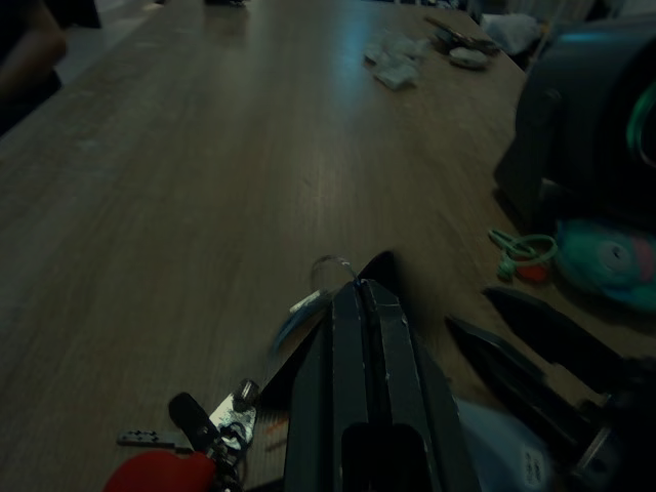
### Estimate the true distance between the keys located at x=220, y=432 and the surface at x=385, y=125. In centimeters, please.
around 37.6 cm

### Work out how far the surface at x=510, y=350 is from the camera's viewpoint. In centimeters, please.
around 23.5 cm

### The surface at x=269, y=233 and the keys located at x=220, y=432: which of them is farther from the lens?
the surface at x=269, y=233

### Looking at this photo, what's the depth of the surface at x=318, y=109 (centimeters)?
around 48.7 cm

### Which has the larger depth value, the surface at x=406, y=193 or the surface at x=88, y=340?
the surface at x=406, y=193

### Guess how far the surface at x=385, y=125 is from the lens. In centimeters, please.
around 47.3 cm

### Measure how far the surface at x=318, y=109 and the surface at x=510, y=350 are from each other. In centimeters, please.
around 35.7 cm

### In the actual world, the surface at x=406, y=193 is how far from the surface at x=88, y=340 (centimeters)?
around 27.1 cm

